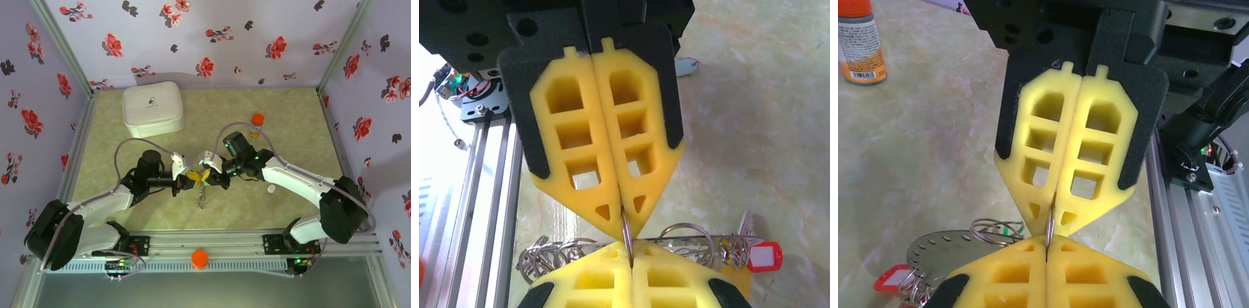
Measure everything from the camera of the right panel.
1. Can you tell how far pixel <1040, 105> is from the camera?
Roughly 9.0 centimetres from the viewpoint.
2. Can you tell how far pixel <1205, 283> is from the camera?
Roughly 25.7 centimetres from the viewpoint.
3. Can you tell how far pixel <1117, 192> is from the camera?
Roughly 8.5 centimetres from the viewpoint.
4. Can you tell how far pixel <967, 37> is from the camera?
Roughly 53.0 centimetres from the viewpoint.
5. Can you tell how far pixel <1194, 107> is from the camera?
Roughly 35.8 centimetres from the viewpoint.
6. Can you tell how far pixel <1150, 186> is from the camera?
Roughly 34.0 centimetres from the viewpoint.
